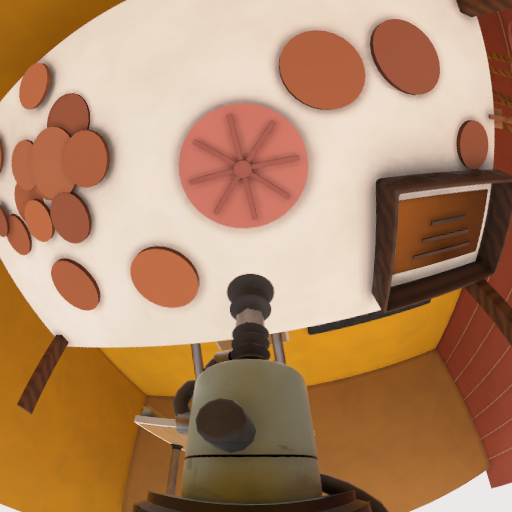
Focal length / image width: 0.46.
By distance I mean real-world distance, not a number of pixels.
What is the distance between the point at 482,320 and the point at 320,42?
226.2 cm

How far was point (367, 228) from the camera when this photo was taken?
42.7 cm

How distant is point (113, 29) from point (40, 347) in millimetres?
2093

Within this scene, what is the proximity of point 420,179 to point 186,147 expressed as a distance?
40.7 centimetres

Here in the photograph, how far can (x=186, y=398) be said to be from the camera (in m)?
0.075

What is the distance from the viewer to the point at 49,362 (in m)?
0.522

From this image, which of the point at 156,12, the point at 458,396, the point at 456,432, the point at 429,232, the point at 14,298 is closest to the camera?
the point at 156,12

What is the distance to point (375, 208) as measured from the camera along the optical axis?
15.96 inches

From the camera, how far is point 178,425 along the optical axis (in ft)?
0.209

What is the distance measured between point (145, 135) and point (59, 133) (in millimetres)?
195

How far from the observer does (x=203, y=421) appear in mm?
41

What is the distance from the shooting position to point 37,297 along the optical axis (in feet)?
1.732

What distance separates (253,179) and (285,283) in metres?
0.231

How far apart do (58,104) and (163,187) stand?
0.295 metres

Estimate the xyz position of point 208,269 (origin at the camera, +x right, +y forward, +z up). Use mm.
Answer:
(-96, 472, -27)

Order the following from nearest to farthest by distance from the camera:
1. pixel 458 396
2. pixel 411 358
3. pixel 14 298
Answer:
pixel 14 298
pixel 458 396
pixel 411 358

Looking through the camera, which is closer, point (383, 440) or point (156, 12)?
point (156, 12)

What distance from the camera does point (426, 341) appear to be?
1946 mm

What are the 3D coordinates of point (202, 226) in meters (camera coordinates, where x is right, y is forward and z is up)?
(-0.098, 0.423, 0.054)

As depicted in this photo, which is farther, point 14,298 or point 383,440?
point 383,440

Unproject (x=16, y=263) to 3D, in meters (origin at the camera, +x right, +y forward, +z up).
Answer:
(-0.739, 0.460, -0.023)

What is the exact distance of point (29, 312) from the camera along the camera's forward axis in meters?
1.199

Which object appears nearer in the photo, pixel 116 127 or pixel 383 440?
pixel 116 127
